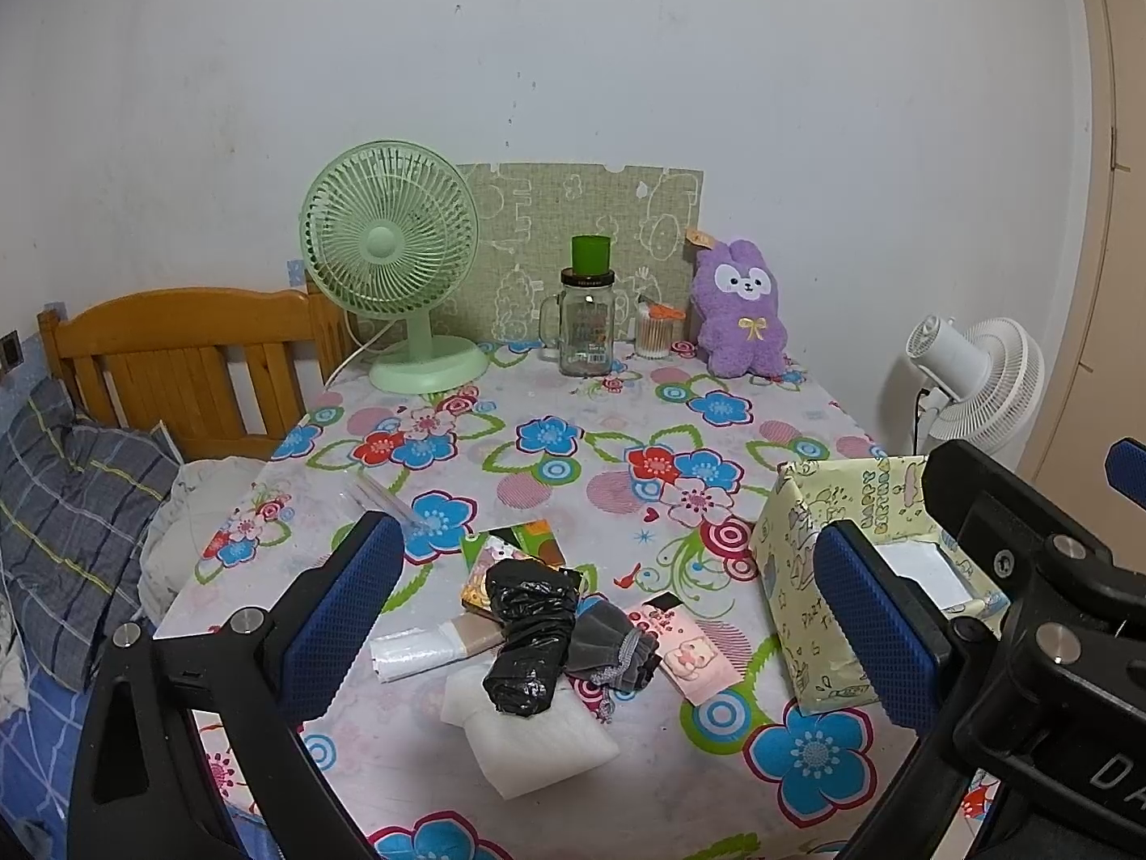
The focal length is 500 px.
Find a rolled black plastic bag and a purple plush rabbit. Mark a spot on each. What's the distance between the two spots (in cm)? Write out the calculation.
Rolled black plastic bag: pixel (527, 634), depth ≈ 25.0 cm
Purple plush rabbit: pixel (742, 311), depth ≈ 68.7 cm
Gap in the image plane ≈ 33.3 cm
Depth gap = 68.7 - 25.0 = 43.7 cm
Total distance = √(gap in the image plane² + depth gap²) = √(33.3² + 43.7²) = 54.9 cm
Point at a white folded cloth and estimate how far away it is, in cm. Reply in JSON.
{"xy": [534, 739], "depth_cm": 21.3}
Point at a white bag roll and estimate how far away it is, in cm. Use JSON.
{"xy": [420, 650], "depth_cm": 26.8}
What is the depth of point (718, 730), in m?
0.238
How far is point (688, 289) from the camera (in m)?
0.798
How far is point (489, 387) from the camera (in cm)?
64.3
